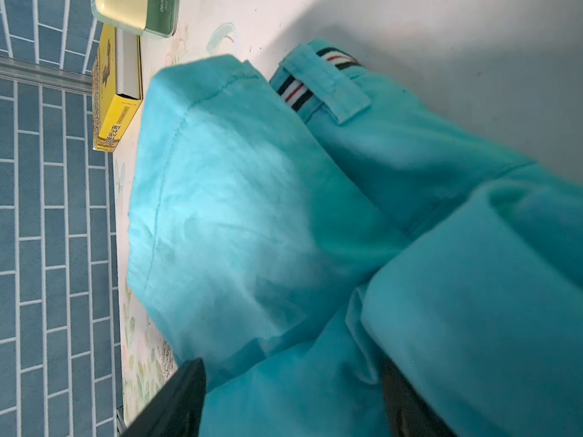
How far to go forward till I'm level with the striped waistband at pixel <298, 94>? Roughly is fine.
That'd be 7cm.
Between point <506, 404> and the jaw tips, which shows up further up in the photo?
The jaw tips are further up in the photo.
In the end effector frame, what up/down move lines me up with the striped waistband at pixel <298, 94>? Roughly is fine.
7cm up in the tool frame.
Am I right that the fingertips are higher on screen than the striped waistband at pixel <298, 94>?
No.
